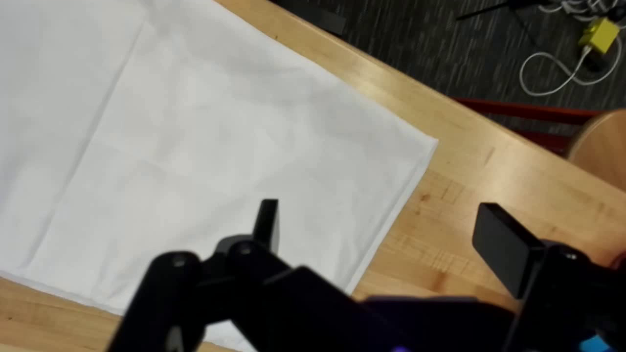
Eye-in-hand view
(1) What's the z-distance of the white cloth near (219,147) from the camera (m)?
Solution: 0.342 m
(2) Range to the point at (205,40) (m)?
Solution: 0.321 m
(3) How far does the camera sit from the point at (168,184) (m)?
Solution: 0.339 m
